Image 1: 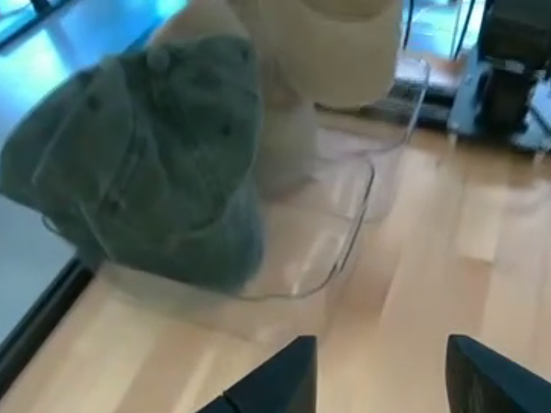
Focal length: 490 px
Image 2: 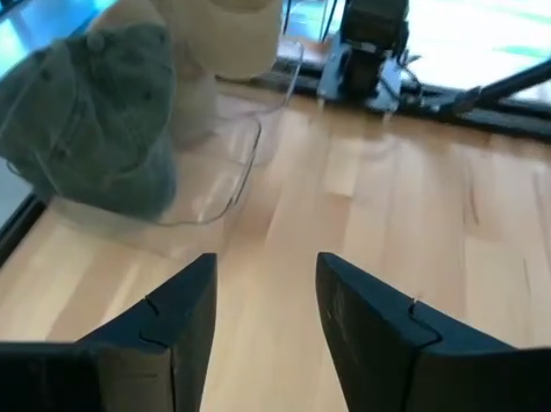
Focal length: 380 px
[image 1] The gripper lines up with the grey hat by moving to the left.
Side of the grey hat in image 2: left.
